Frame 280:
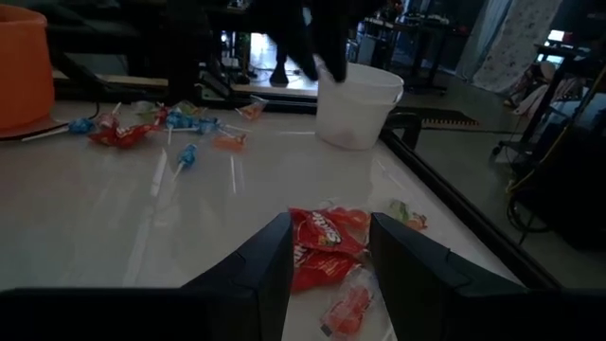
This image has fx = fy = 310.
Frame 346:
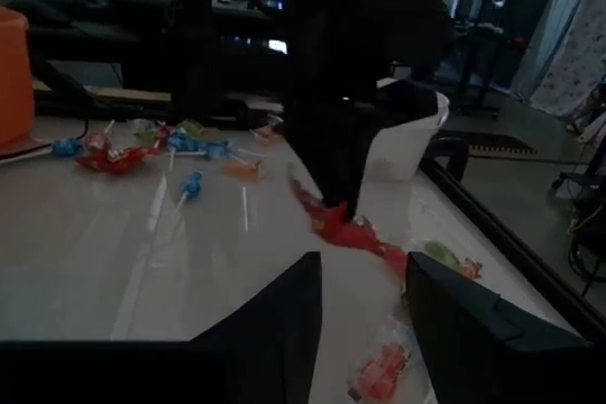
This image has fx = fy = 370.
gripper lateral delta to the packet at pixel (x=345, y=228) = left: 0.3 cm
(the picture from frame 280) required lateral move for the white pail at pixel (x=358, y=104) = right
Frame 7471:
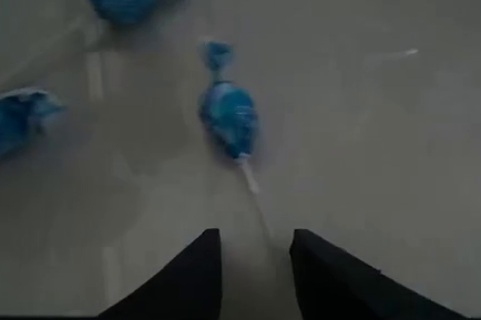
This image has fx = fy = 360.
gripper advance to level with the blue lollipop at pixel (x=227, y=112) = 1.3 cm
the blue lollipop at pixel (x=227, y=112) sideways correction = left: 1.0 cm
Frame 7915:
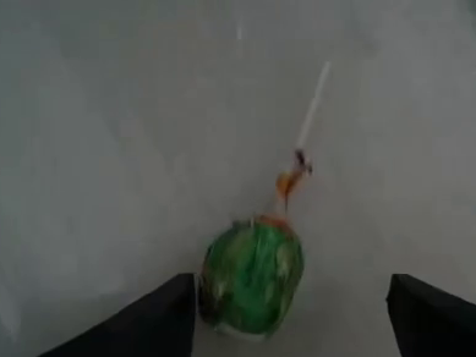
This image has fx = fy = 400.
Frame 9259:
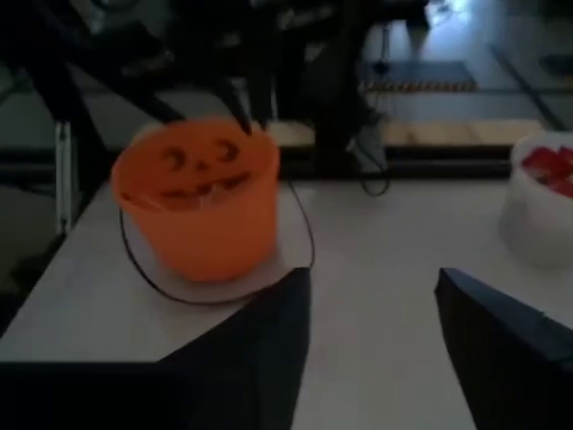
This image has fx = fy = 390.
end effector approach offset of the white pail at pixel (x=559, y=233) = 31.0 cm
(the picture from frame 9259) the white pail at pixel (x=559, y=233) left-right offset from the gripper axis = right: 23.7 cm
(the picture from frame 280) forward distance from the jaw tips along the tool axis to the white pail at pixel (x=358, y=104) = 36.9 cm
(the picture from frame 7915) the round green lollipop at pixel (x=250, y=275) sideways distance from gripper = left: 1.2 cm
